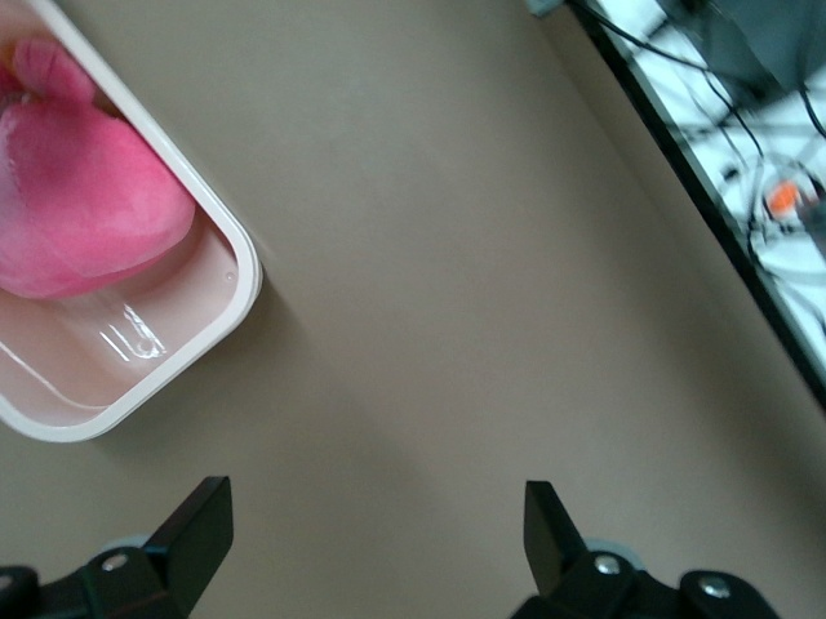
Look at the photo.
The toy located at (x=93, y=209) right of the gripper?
Nope.
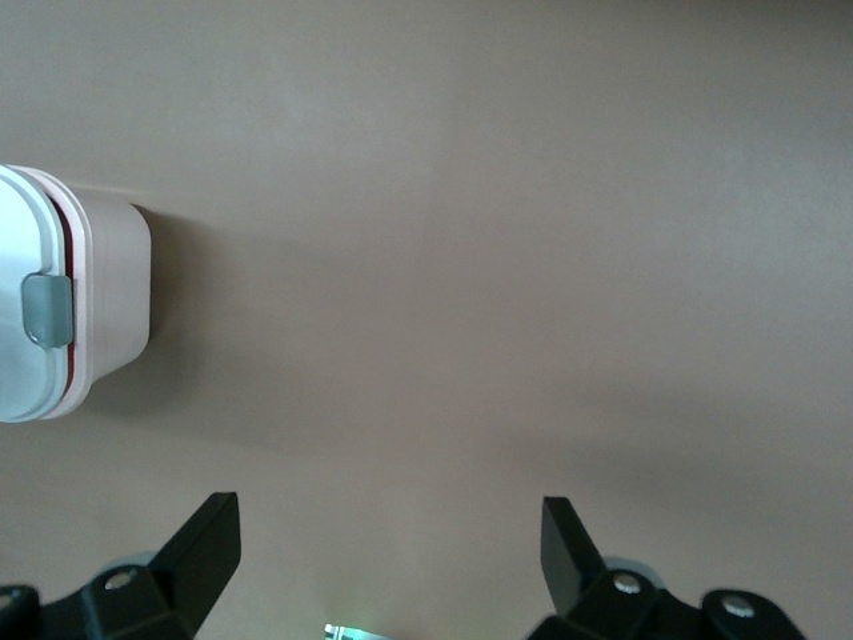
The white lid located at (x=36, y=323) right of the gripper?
Nope.
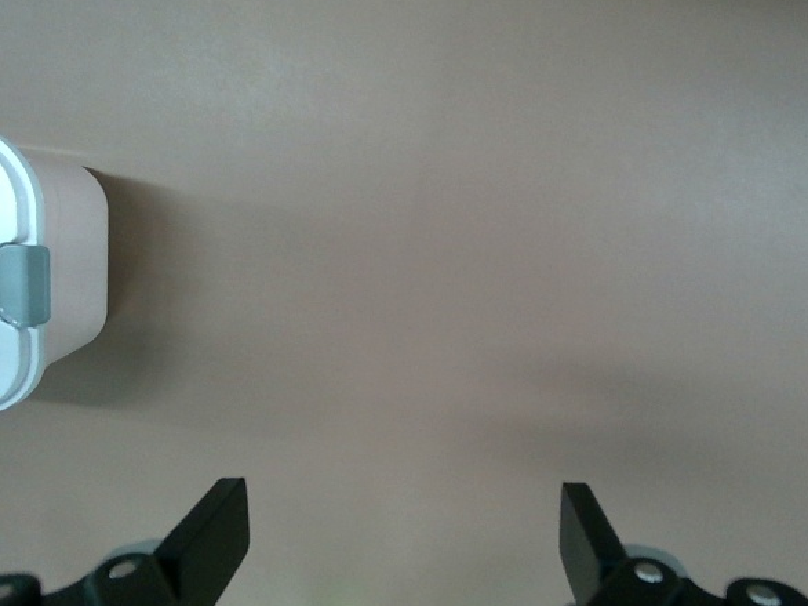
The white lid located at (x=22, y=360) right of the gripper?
Nope.
